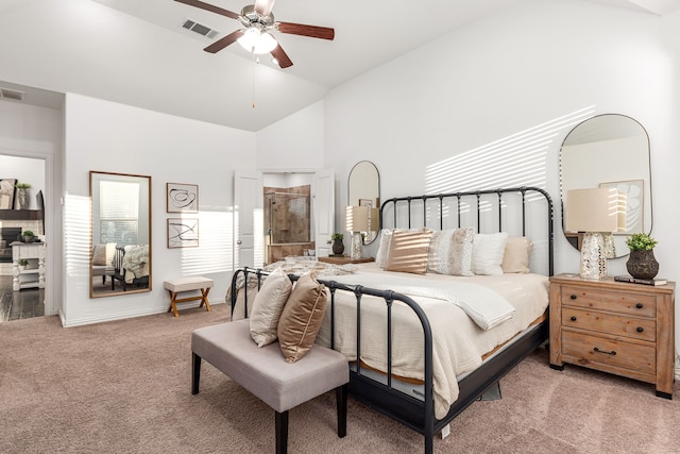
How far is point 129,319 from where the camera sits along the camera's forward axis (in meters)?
4.42

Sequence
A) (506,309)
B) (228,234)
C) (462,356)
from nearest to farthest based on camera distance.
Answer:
(462,356)
(506,309)
(228,234)

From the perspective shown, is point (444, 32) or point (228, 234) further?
point (228, 234)

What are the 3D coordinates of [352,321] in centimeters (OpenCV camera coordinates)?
(7, 53, 193)

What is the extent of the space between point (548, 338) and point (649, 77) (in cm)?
222

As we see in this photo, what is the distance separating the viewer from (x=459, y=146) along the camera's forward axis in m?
3.74

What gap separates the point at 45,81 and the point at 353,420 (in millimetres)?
4726

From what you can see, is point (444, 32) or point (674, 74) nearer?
point (674, 74)

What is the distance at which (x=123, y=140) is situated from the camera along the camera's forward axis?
449 cm

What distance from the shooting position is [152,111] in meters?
4.71

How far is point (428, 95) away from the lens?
404 centimetres

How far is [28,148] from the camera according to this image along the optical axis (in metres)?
4.43

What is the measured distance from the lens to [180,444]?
1808 mm

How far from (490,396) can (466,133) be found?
8.46 feet

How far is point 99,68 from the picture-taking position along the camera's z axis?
3.87m

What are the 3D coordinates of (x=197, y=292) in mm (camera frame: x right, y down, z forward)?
(-2114, 974, 5066)

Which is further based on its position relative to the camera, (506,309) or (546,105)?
(546,105)

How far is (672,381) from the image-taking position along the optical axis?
221 cm

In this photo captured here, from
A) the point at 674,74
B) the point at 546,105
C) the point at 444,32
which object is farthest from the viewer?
the point at 444,32

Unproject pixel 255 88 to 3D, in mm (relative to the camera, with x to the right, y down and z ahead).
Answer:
(-1210, -1979, 4906)

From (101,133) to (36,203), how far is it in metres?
4.79

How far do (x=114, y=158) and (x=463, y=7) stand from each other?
14.6 feet

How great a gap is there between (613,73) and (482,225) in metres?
1.64
